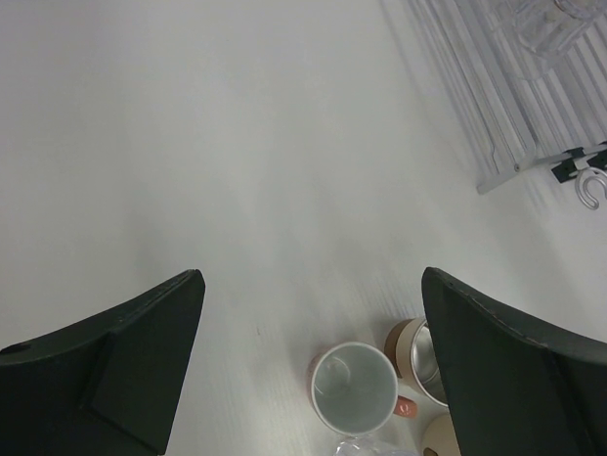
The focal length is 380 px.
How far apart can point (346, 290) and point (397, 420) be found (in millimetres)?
134

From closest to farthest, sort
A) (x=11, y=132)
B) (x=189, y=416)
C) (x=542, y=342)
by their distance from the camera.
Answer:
(x=542, y=342)
(x=189, y=416)
(x=11, y=132)

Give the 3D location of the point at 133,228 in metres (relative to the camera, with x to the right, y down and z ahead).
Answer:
(-0.168, 0.000, 0.378)

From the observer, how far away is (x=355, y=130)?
444 millimetres

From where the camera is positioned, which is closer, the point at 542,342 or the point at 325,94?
the point at 542,342

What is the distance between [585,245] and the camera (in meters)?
0.45

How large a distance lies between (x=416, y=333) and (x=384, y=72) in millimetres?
321

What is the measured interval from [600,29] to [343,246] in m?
0.52

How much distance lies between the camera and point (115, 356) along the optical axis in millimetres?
86

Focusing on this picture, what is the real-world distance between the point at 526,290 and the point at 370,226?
7.58 inches

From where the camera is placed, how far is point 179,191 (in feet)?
1.29

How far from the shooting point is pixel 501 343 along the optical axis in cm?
8.5

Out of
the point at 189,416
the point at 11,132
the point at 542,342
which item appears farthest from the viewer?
the point at 11,132

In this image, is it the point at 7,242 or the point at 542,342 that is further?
the point at 7,242

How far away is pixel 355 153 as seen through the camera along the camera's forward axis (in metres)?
0.44

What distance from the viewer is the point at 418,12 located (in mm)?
505

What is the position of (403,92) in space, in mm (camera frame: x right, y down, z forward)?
(123, -167, 468)

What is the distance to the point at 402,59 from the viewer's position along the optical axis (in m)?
0.48

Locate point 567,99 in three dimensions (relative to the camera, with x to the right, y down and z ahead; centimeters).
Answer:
(35.7, -17.4, 50.6)

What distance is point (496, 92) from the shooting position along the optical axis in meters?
0.49

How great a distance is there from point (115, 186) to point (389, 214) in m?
0.29

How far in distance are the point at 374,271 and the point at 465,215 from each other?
0.432 ft

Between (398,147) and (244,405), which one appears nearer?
(244,405)
